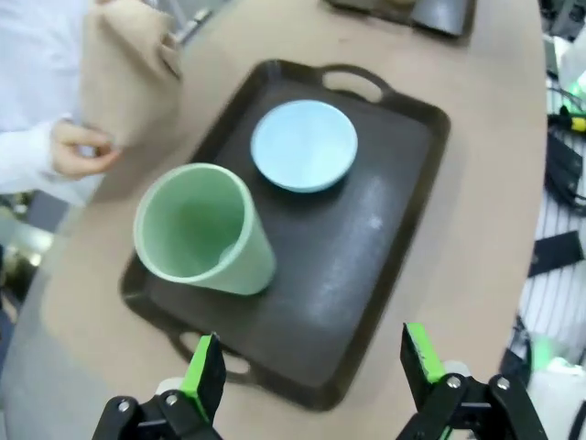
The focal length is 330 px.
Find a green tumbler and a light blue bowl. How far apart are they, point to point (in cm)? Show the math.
Green tumbler: pixel (200, 236), depth ≈ 31.7 cm
Light blue bowl: pixel (304, 141), depth ≈ 35.7 cm
Difference across the image ≈ 14.6 cm
Depth difference = 35.7 - 31.7 = 4.0 cm
Distance = √(difference across the image² + depth difference²) = √(14.6² + 4.0²) = 15.1 cm
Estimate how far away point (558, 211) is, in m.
0.487
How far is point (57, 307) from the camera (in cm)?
38.9
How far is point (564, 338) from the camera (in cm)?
41.3
